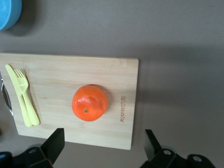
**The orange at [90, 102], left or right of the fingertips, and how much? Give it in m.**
Roughly 0.035 meters to the left for the orange at [90, 102].

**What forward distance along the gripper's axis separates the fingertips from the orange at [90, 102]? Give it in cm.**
About 10.2 centimeters.

